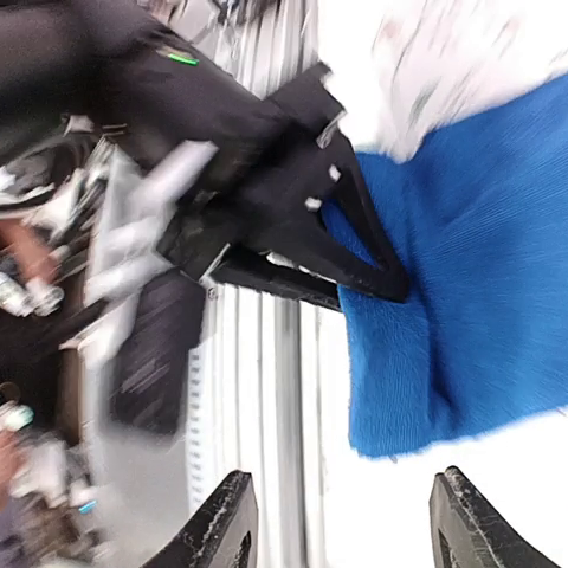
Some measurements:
Lining the jaws up with the blue towel located at (x=547, y=219) requires a translation of 9.3 cm to the right and 4.3 cm up.
Moving straight along its axis, the tool tip reaches the level of the blue towel located at (x=547, y=219) after 9.7 cm.
